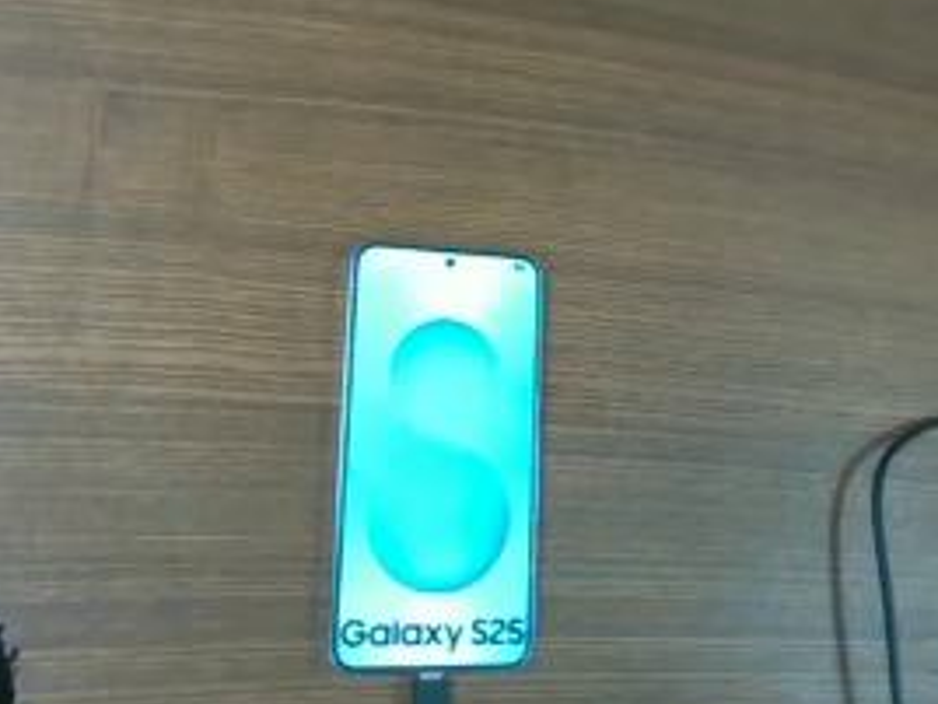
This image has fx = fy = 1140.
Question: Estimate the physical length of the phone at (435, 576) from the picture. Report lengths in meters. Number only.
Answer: 0.144

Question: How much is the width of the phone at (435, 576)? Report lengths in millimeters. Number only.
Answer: 71

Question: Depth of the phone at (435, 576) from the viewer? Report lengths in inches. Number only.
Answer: 15.4

